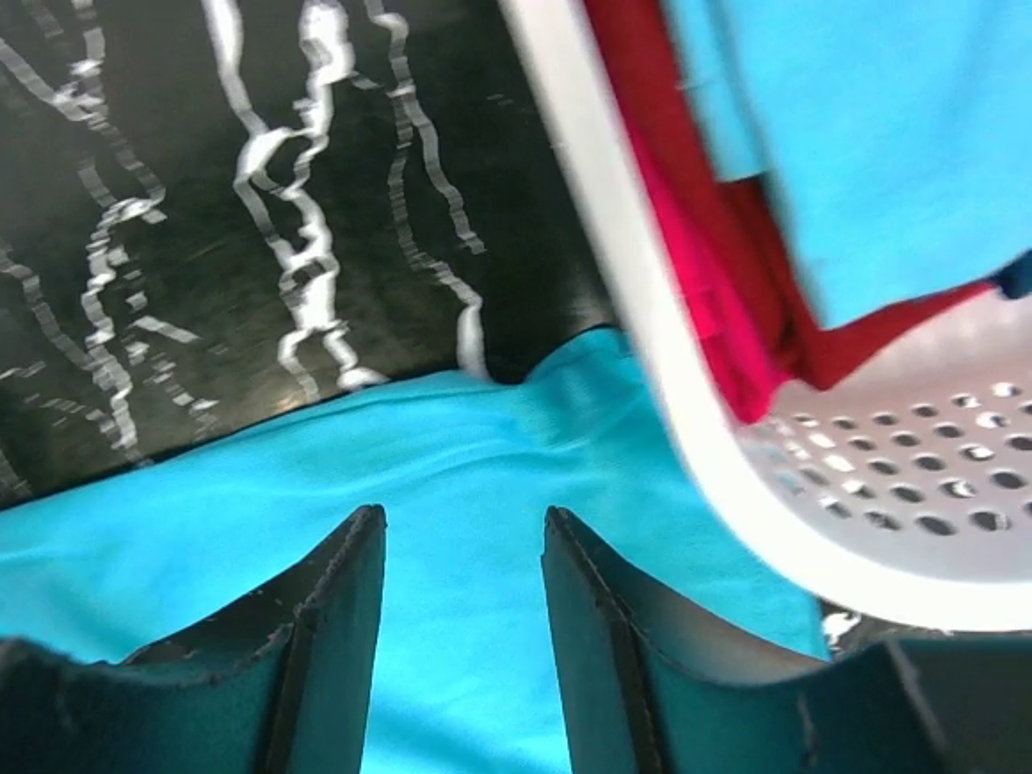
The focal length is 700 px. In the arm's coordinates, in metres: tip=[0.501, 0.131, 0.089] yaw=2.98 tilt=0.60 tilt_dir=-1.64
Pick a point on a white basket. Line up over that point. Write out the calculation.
White basket: at (879, 490)
Going straight down, the gripper lands at: (480, 429)
Offset right in the picture ≈ 0.099 m
Offset up in the picture ≈ 0.001 m
Picture right, in the arm's axes = (cos(yaw), sin(yaw)) = (cos(2.98), sin(2.98)) = (-0.987, 0.161)
Picture up, in the arm's axes = (-sin(yaw), cos(yaw)) = (-0.161, -0.987)
Move = offset right · picture right + offset up · picture up = 0.099 · (-0.987, 0.161) + 0.001 · (-0.161, -0.987) = (-0.098, 0.015) m
New position = tip + move = (0.501, 0.131) + (-0.098, 0.015) = (0.403, 0.146) m
Distance to move = √((-0.098)² + 0.015²) = 0.099 m
Lined up before moving (within 0.02 m)? 0.099 ≥ 0.02, so no
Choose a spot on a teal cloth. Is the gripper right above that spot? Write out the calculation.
Teal cloth: at (93, 570)
Going straight down, the gripper lands at: (480, 429)
Offset right in the picture ≈ -0.135 m
Offset up in the picture ≈ -0.051 m
Picture right, in the arm's axes = (cos(yaw), sin(yaw)) = (cos(2.98), sin(2.98)) = (-0.987, 0.161)
Picture up, in the arm's axes = (-sin(yaw), cos(yaw)) = (-0.161, -0.987)
Move = offset right · picture right + offset up · picture up = -0.135 · (-0.987, 0.161) + (-0.051) · (-0.161, -0.987) = (0.141, 0.029) m
New position = tip + move = (0.501, 0.131) + (0.141, 0.029) = (0.642, 0.160) m
Distance to move = √(0.141² + 0.029²) = 0.144 m
Lined up (within 0.02 m)? 0.144 ≥ 0.02, so no
